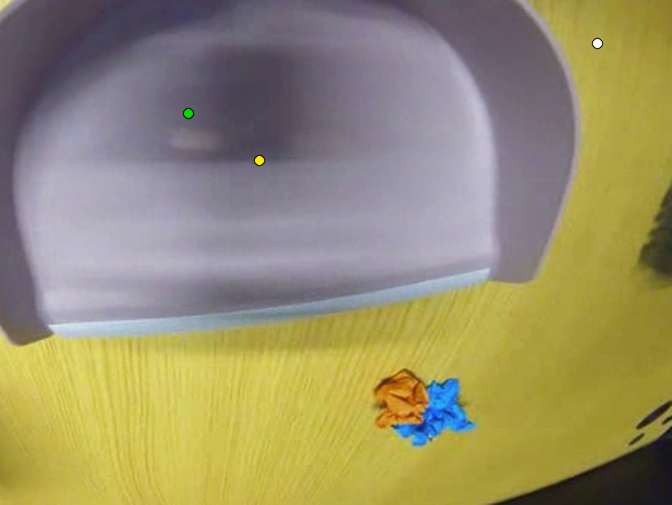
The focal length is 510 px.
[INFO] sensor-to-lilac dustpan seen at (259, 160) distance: 161 millimetres
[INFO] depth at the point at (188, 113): 147 millimetres
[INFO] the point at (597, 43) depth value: 181 millimetres
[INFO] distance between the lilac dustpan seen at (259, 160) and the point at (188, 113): 30 millimetres
